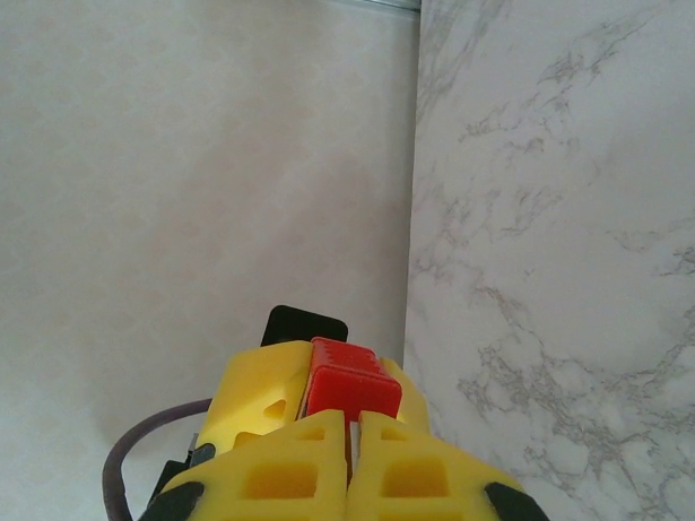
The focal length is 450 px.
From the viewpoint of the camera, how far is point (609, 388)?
0.846 feet

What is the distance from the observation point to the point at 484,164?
43.1 centimetres

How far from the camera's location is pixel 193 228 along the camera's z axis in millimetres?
625

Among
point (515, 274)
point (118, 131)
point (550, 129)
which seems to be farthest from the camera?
point (118, 131)

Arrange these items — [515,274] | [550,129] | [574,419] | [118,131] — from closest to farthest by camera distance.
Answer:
[574,419]
[550,129]
[515,274]
[118,131]

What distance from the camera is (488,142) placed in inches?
16.74

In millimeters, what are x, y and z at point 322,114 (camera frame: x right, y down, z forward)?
(-39, -225, 690)

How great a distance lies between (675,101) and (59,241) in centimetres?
65.7

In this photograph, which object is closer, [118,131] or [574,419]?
[574,419]

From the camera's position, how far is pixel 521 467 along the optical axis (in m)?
0.33

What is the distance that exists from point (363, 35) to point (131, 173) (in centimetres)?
42.0

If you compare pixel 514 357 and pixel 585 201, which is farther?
pixel 514 357

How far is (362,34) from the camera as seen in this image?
0.72 meters

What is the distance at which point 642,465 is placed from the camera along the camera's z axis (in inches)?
9.16

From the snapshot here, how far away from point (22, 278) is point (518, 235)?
59.8cm

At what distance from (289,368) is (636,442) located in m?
0.22

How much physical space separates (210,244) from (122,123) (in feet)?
0.68

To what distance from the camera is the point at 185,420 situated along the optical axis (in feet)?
1.90

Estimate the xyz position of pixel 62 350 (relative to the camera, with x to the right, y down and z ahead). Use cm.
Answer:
(-37.0, 11.8, 56.8)

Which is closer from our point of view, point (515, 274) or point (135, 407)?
point (515, 274)

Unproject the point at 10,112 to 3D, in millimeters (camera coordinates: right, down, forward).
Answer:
(-448, -197, 584)

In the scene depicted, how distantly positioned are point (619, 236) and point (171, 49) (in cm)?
63.8

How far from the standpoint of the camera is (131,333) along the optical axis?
1.937 feet
